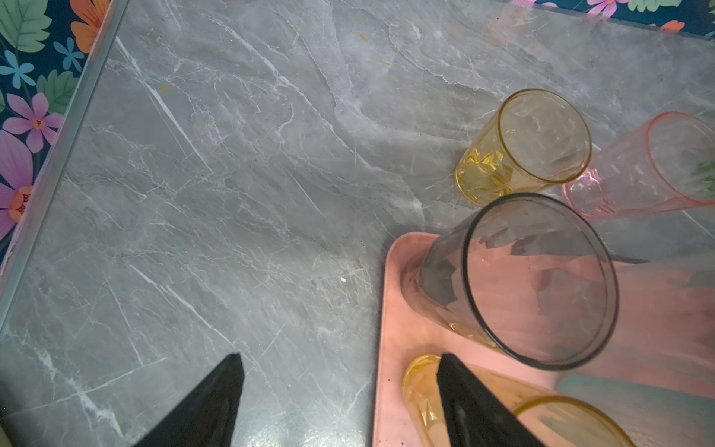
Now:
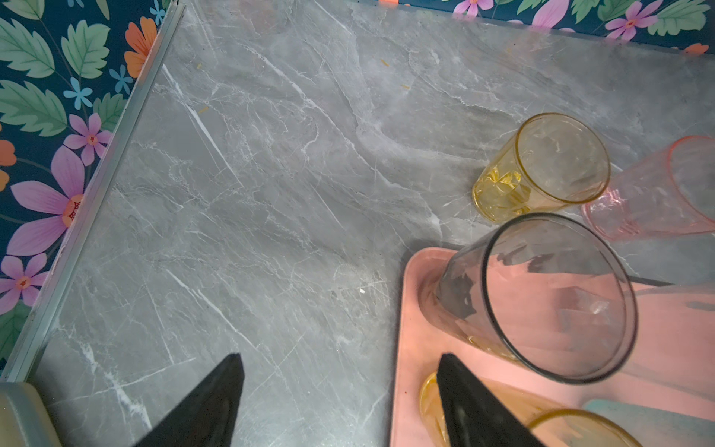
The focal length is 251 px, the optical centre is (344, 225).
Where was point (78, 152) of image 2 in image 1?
[23, 138]
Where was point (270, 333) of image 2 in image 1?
[247, 328]
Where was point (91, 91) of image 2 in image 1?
[32, 67]
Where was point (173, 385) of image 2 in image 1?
[143, 387]
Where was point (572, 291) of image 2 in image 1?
[554, 273]
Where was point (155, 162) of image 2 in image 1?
[112, 147]
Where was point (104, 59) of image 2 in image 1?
[46, 30]
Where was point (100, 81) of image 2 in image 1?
[42, 55]
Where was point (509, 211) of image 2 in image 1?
[491, 192]
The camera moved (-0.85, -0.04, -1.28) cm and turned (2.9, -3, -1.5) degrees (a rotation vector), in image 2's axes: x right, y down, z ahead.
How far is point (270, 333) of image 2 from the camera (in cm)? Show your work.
Same point in image 1: (247, 328)
Lens distortion: small
Corrected for the turn = (247, 328) rotated by (-2.9, 3, 1.5) degrees = (257, 339)
Disparity in x = 257 - 270 = -13 px
Pixels from centre = 257 - 344 = -87 px
Depth = (focal length * move right - pixels from centre * move ahead) / disparity = (251 * (-0.85) - (-87) * (-1.28)) / (-13) = (-213.35 - 111.36) / (-13) = -324.71 / (-13) = 25.0 cm
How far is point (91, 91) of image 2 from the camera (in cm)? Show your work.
Same point in image 1: (32, 67)
Lens distortion: small, but non-square pixels can throw off triangulation
Depth by eye: about 32.8 cm
